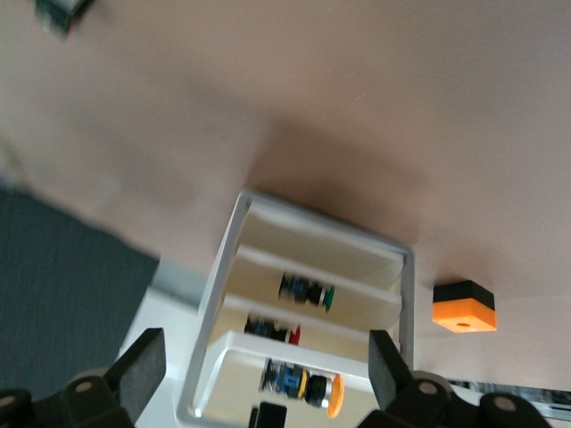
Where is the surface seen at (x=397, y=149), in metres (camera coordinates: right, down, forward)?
(0.114, -0.072, 0.362)

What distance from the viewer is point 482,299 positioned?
581 millimetres

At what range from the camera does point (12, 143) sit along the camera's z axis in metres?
0.537

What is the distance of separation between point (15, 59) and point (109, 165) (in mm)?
179

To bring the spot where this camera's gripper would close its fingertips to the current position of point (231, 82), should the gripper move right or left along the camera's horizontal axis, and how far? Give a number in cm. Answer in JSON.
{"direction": "left", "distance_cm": 4.5}

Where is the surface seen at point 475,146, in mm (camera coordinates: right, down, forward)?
(183, -69, 334)

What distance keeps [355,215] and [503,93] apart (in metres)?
0.246

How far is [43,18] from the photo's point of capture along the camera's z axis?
11.97 inches

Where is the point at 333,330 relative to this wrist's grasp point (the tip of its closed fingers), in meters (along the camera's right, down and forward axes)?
(0.069, 0.084, 0.285)

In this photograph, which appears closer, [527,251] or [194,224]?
[527,251]

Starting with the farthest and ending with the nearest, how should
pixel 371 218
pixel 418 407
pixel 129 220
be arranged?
1. pixel 129 220
2. pixel 371 218
3. pixel 418 407

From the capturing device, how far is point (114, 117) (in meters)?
0.425

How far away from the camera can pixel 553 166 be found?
333 millimetres

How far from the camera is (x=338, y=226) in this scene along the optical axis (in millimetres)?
508

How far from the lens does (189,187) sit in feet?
1.738

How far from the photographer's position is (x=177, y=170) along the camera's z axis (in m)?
0.497

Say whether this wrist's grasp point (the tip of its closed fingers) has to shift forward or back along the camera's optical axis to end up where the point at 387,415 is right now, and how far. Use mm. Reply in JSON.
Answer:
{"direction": "back", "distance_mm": 75}

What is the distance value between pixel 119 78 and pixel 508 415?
1.367ft

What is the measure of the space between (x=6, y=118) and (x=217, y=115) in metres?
0.333

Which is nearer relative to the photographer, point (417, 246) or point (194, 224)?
point (417, 246)

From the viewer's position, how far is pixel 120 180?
22.04 inches

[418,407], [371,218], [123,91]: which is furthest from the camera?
[371,218]

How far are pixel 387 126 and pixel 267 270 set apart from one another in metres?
0.255

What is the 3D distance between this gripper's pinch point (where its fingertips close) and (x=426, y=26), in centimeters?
24.6

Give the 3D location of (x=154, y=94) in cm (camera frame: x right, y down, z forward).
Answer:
(-14.6, -13.4, 37.5)

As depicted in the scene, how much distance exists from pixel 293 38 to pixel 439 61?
0.118m

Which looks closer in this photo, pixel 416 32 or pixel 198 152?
pixel 416 32
